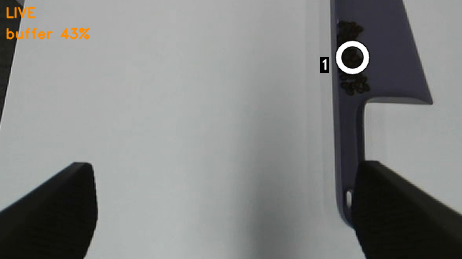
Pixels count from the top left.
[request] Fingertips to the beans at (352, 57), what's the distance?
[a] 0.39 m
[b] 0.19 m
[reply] a
